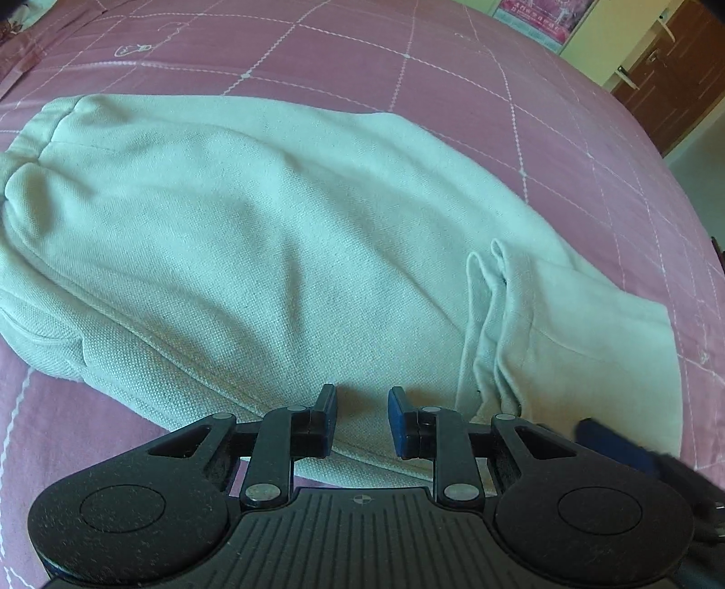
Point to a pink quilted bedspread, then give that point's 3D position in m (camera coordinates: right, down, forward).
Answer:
[408,68], at (0.056, -0.300, 0.329)

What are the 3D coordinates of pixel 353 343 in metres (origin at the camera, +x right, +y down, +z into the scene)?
(-0.004, 0.014, 0.174)

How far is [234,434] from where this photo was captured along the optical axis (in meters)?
0.09

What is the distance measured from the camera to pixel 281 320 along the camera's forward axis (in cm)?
16.5

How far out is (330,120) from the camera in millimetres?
227

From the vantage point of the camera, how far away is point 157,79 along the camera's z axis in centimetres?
23.2

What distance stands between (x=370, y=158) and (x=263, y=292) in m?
0.13

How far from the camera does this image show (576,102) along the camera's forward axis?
0.52 metres

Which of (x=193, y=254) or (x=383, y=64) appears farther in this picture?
(x=383, y=64)

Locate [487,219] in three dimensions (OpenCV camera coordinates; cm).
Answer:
(9.6, -7.4, 24.0)

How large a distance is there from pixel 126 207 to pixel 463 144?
29.8 cm

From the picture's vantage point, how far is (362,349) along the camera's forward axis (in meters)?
0.17

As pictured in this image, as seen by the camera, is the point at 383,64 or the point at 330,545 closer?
the point at 330,545

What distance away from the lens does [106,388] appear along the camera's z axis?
12.4 cm

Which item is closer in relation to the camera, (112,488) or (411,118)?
(112,488)

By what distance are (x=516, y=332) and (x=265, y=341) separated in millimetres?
138

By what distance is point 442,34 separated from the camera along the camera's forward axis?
42.4 cm

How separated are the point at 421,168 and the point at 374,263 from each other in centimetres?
9.7

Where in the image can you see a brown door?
[670,68]
